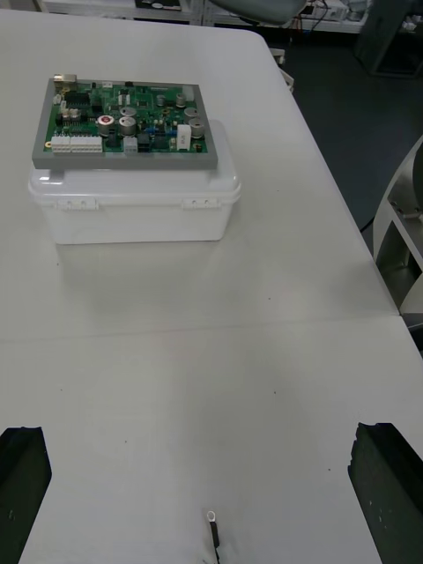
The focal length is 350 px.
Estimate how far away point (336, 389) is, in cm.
41.4
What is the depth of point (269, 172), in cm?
63.6
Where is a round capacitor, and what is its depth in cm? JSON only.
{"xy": [127, 126], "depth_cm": 37.6}
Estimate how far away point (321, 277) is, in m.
0.510
